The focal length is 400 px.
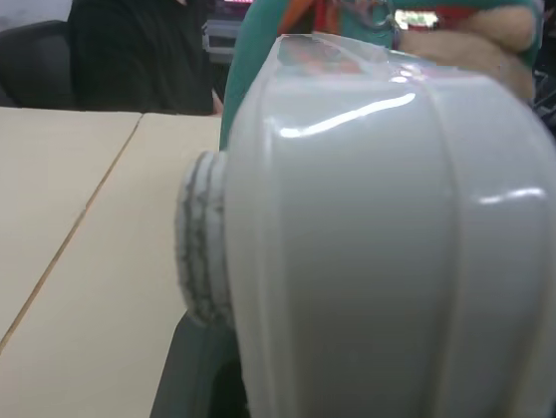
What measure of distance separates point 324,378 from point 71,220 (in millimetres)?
394

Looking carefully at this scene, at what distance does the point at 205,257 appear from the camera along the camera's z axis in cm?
5.4

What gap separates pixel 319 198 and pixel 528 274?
27 mm

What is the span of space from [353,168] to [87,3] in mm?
936

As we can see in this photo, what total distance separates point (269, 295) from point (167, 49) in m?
0.931

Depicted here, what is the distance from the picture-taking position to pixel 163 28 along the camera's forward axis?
2.817 feet

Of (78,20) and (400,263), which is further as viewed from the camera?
(78,20)

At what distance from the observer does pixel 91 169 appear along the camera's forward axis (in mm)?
460

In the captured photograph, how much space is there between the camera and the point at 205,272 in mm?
54

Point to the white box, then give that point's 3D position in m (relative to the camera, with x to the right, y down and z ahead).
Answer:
[387,270], at (0.013, 0.008, 0.049)

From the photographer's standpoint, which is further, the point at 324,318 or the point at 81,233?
the point at 81,233

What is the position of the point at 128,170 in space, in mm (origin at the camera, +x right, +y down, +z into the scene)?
(-180, -47, 471)

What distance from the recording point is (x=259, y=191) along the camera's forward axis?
0.051 m

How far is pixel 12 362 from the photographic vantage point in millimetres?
264

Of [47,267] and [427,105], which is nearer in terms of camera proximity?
[427,105]

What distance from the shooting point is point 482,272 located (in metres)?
0.048

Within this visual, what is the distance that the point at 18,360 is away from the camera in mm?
266

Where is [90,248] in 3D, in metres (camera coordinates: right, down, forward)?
(-0.172, 0.037, 0.358)
